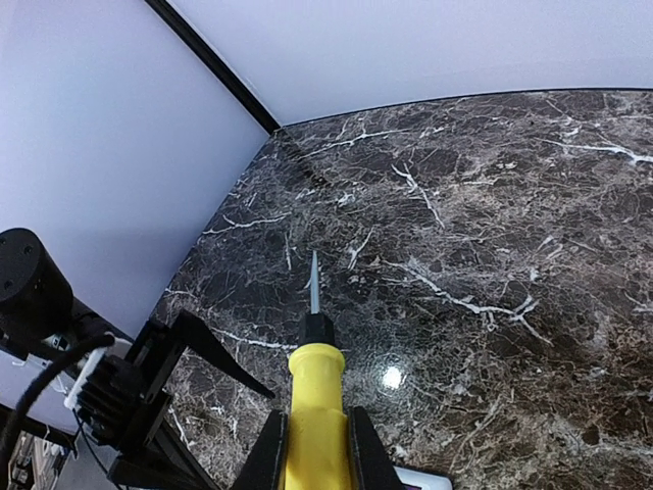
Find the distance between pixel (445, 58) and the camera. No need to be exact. Its depth is about 20 inches.
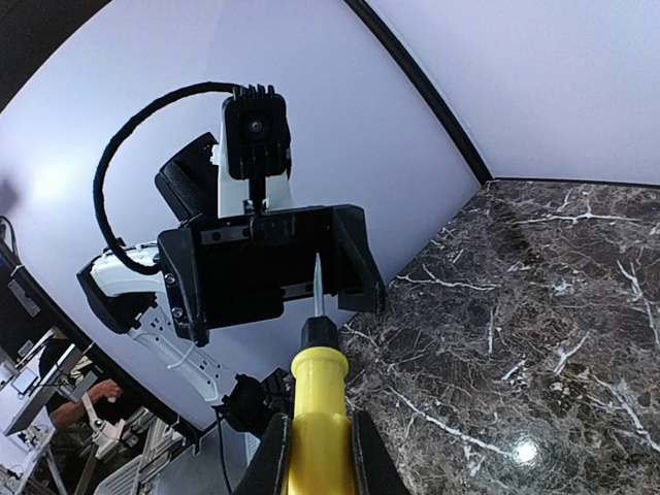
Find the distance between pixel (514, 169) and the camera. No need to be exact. Its depth is about 29 inches.
